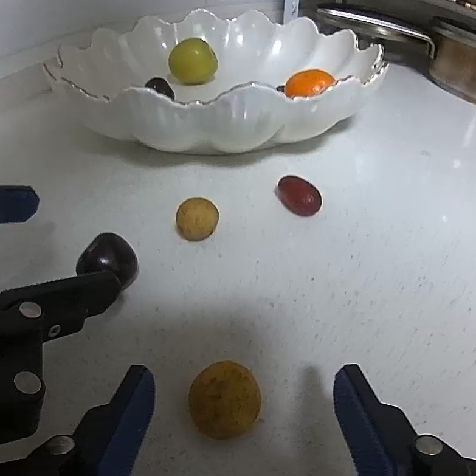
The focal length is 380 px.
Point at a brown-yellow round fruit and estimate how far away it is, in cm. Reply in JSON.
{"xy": [223, 399], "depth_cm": 11.9}
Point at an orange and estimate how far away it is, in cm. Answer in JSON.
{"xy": [310, 81], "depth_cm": 26.0}
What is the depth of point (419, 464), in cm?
6.8
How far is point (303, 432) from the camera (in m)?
0.131
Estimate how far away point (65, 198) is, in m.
0.226
